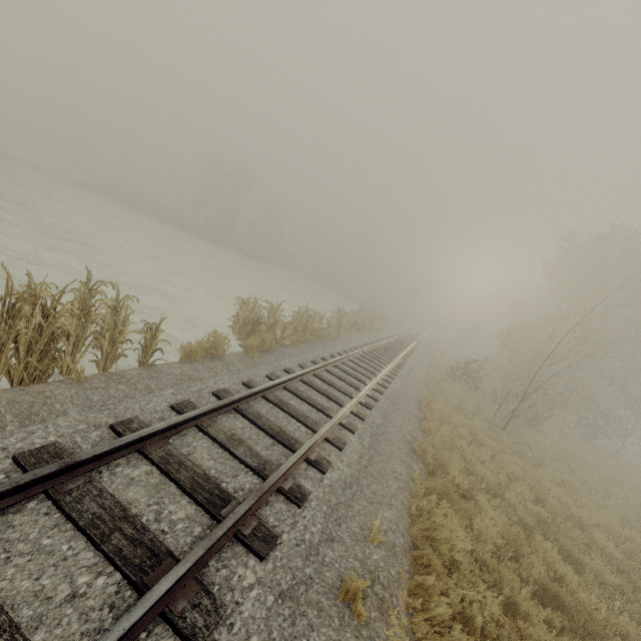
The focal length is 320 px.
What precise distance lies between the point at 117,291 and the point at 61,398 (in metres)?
3.03

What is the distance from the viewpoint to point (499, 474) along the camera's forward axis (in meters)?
10.1

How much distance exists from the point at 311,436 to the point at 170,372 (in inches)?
121

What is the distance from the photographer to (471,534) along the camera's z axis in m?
5.95

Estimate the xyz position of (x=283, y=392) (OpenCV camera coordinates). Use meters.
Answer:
(-0.85, 1.67, 7.49)

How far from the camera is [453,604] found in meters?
4.59

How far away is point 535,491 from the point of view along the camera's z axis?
9219 millimetres

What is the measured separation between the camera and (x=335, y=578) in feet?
12.2

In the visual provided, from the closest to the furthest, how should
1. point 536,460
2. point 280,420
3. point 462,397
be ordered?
point 280,420
point 536,460
point 462,397

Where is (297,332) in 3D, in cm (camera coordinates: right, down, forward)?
(-99, 51, 1408)

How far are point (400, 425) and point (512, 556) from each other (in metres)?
3.69

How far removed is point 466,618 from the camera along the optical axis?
178 inches

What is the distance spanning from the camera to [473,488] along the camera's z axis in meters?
8.02

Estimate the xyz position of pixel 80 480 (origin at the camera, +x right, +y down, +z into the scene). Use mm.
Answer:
(-2390, 1592, 3193)

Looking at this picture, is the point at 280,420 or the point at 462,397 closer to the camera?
the point at 280,420

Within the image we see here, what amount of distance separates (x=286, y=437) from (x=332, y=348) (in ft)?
29.4

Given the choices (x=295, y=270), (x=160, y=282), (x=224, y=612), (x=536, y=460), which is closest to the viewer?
(x=224, y=612)

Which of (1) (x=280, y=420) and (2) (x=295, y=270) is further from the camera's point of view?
(2) (x=295, y=270)

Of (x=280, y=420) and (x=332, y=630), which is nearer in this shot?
(x=332, y=630)

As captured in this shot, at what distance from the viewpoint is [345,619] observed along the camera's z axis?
3.32 meters

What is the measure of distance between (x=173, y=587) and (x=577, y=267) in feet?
106
